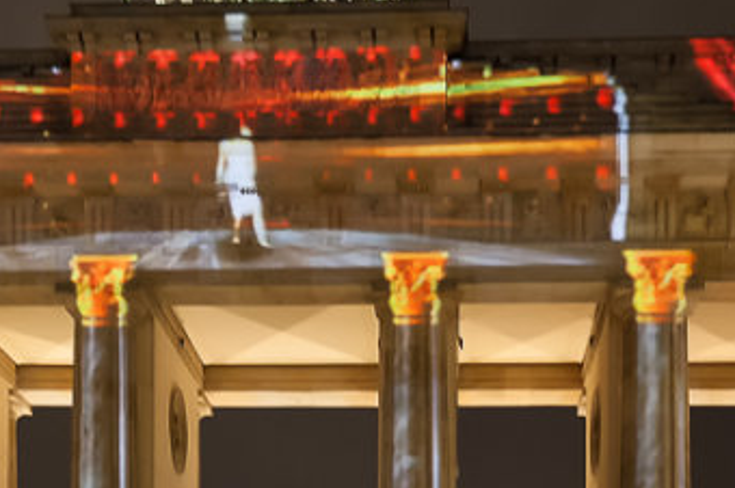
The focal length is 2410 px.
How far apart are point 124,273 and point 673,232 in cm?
1054

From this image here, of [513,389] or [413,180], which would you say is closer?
[413,180]

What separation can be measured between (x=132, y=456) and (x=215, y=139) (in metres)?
6.42

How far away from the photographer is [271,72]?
154 ft

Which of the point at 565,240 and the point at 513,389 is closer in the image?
the point at 565,240

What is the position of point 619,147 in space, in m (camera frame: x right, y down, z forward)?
(4.71, -1.80, 45.64)

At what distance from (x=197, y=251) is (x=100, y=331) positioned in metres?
2.45

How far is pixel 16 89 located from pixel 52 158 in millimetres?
2351

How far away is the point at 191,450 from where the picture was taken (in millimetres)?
56335

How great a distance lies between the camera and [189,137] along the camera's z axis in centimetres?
4569

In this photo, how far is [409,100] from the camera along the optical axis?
4676 cm

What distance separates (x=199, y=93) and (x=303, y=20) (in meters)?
2.46

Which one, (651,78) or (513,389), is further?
(513,389)

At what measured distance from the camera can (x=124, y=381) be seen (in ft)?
153

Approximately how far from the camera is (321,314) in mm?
52395

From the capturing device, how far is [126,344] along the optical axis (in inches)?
1837

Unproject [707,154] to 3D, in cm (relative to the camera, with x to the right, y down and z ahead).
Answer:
(631, -167, 4536)

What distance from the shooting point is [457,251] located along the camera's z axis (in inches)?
1832

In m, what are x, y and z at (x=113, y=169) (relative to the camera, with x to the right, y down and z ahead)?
(-4.85, -1.43, 45.97)

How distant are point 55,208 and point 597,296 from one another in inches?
426

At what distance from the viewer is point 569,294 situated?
47.8m
